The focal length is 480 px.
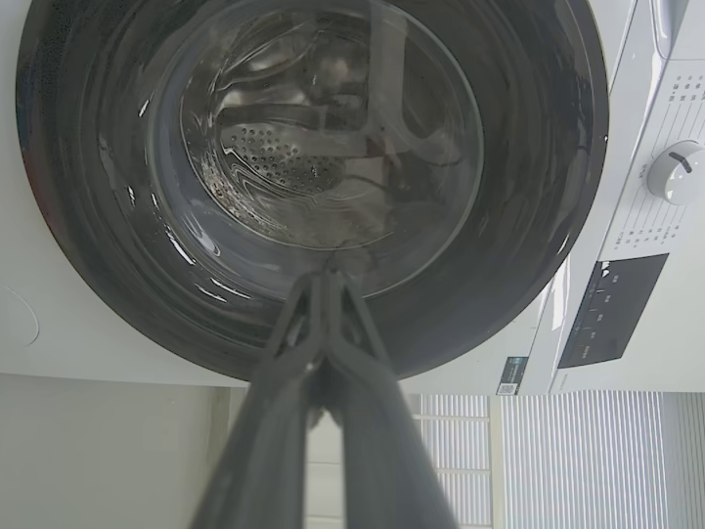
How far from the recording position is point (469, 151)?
1.438 ft

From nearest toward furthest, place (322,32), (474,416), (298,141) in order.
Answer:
(322,32), (298,141), (474,416)

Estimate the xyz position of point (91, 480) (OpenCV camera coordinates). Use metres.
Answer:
(-0.525, 0.435, 0.934)

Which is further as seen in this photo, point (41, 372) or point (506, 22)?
point (41, 372)

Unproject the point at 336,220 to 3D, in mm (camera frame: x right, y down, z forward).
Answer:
(-18, -48, 519)

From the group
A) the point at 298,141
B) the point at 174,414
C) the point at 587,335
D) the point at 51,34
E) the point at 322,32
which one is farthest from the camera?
the point at 174,414

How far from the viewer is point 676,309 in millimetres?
566

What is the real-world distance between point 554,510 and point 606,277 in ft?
5.22

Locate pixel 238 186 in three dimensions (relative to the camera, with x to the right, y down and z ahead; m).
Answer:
(-0.123, -0.083, 0.507)

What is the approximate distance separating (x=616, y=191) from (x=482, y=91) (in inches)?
6.75

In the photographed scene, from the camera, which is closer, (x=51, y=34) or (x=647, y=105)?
(x=51, y=34)

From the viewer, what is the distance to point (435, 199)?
1.554ft

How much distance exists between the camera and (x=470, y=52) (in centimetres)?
37.9

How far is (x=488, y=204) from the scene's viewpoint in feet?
1.46

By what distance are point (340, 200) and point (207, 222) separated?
0.14m

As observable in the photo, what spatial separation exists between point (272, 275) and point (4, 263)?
29.8 centimetres

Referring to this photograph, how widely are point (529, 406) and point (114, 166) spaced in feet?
5.83

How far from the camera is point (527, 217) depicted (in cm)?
43.2

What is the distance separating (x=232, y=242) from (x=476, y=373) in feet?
1.08

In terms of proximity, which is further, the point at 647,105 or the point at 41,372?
the point at 41,372

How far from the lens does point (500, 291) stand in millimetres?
470

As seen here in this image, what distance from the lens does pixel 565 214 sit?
42.0cm

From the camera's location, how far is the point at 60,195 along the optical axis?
0.41 meters
